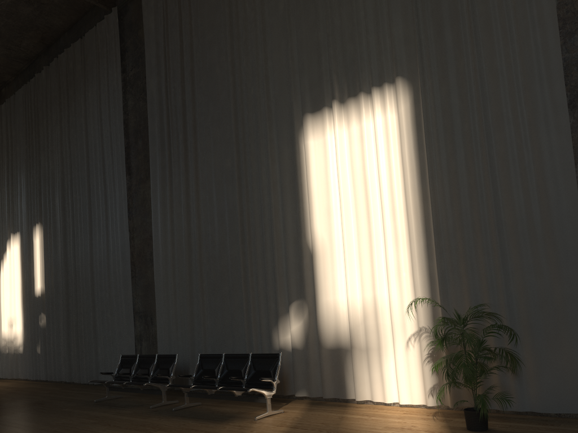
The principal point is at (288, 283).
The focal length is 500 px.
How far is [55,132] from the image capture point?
13.3 m

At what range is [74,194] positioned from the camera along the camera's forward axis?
12.5 meters

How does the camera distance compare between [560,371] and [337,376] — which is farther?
[337,376]

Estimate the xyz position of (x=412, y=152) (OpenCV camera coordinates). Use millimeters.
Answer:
(1639, -1735, 6563)

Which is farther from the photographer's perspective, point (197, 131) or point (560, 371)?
point (197, 131)

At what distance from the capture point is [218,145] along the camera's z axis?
9024 mm

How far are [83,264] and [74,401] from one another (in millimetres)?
3807

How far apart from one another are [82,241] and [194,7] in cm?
607

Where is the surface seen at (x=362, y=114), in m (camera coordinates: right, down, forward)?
(1.04, -2.40, 7.04)

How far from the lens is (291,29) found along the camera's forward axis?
794 centimetres

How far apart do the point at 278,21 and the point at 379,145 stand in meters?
3.05

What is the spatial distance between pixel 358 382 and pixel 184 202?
4.95m

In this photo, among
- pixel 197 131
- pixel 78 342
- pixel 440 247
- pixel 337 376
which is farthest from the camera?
pixel 78 342

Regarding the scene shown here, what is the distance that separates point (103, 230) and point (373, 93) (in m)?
7.38

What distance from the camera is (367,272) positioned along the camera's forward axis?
698 centimetres

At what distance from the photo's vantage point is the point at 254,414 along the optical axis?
6948 millimetres

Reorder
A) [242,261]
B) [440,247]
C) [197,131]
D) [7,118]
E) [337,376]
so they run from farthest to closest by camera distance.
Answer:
[7,118] → [197,131] → [242,261] → [337,376] → [440,247]

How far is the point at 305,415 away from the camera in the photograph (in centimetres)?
662

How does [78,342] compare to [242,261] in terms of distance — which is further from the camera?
[78,342]

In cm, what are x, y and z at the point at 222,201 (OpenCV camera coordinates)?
(-121, -148, 896)

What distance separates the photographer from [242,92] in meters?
8.65

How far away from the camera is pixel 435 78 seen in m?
6.37

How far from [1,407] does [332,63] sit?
8.51 metres
